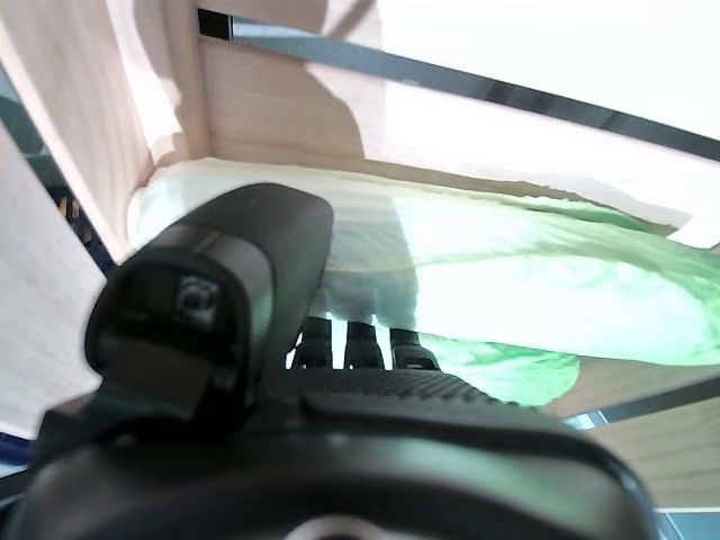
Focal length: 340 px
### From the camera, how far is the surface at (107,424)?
2.0 inches

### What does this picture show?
A black robotic gripper reaches over a long, pale green leafy vegetable, which looks like a napa cabbage, in a light wooden shelf or bin.

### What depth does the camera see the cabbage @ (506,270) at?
5.9 inches

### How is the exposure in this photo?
The photo is overexposed, with bright areas washed out to white.

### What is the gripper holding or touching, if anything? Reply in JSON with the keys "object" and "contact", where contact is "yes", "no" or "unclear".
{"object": "pale green leafy vegetable", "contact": "unclear"}

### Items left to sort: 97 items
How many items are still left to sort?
There are 97 items left to sort.

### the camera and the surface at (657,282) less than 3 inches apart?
no

